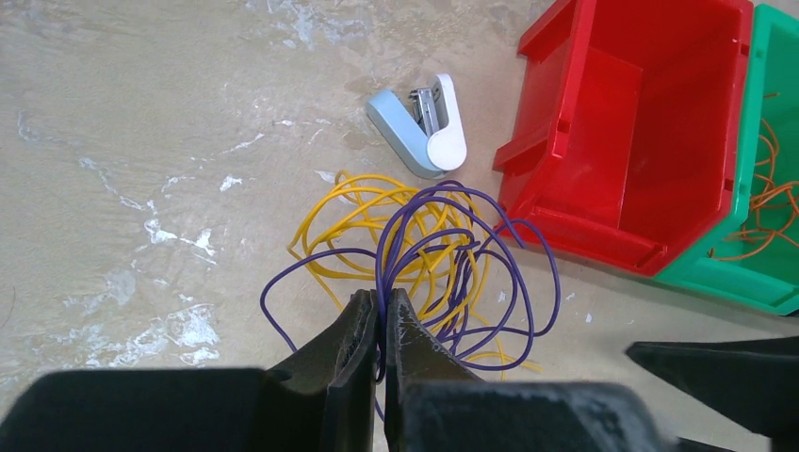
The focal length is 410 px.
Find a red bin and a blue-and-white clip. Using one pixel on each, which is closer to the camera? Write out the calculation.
Red bin: at (614, 160), depth ~ 31.0 cm
Blue-and-white clip: at (423, 136), depth ~ 25.0 cm
Compare the depths: 25.0 < 31.0
Answer: blue-and-white clip
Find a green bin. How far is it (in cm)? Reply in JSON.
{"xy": [756, 282], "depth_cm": 27.8}
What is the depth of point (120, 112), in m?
0.23
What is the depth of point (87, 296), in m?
0.22
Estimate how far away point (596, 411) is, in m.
0.03
